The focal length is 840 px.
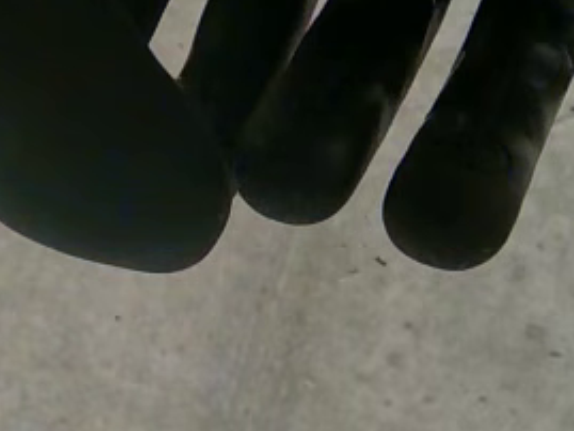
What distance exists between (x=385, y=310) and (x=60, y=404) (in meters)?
0.305

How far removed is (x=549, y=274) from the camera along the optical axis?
25.86 inches

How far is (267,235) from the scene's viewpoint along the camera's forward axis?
0.724 m

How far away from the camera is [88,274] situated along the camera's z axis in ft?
2.497

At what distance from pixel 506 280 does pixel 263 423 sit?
0.223m

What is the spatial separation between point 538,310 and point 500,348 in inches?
1.57

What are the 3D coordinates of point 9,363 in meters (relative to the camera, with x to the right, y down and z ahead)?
(-0.263, 0.140, 0.766)

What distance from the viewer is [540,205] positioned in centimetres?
66.9

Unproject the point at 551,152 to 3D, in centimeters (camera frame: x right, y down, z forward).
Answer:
(19.9, -4.7, 67.6)

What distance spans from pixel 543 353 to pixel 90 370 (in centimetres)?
38.0

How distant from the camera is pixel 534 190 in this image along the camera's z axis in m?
0.673

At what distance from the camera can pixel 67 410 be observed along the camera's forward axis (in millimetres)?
740

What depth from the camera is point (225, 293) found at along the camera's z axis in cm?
72.3

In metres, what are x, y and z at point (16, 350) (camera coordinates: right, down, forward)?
(-0.256, 0.128, 0.767)

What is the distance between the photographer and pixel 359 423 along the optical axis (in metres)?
0.670

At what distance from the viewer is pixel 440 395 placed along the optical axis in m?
0.658
